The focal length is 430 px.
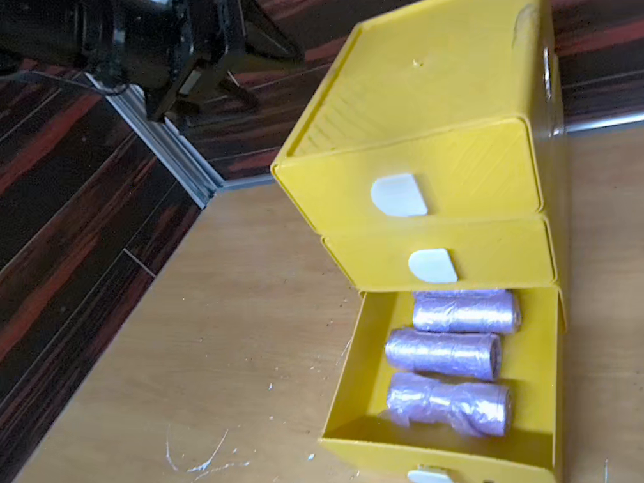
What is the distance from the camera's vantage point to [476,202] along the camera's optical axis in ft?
0.90

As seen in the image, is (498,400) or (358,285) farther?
(358,285)

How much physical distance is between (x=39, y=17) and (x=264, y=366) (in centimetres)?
36.4

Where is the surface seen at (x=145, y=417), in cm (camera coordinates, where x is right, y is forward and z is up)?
(-21.8, 57.8, -21.0)

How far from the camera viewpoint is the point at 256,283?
2.115ft

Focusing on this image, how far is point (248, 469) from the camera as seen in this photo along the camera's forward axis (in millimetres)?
445

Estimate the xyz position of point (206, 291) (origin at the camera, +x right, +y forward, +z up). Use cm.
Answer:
(-17.0, 69.7, -7.3)

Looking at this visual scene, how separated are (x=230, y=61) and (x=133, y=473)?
17.47 inches

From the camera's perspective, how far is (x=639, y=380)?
0.30 meters

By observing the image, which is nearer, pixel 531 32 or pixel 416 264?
pixel 531 32

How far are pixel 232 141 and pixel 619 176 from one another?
26.21 inches

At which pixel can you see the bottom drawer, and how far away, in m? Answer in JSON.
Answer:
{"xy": [437, 455], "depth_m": 0.287}

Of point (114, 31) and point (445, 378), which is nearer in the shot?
point (114, 31)

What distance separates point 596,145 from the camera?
0.48 meters

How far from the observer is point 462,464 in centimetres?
28.5

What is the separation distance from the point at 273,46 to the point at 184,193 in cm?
60.5

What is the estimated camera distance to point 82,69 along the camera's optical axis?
0.33 metres

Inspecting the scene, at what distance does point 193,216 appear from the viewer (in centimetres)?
93.3
